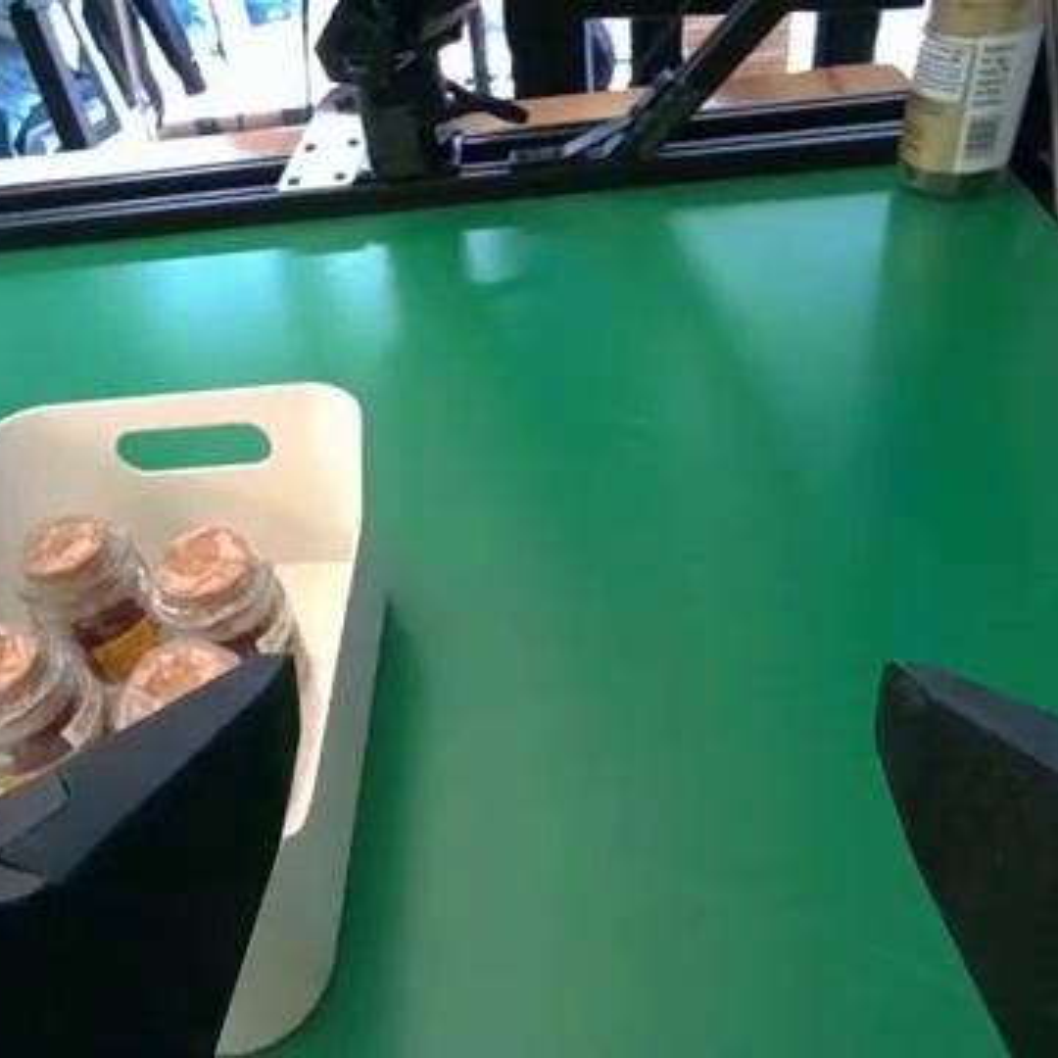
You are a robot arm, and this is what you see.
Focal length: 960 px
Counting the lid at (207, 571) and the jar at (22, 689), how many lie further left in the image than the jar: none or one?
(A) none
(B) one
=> (A)
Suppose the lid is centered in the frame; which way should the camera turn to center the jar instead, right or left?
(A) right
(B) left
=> (B)
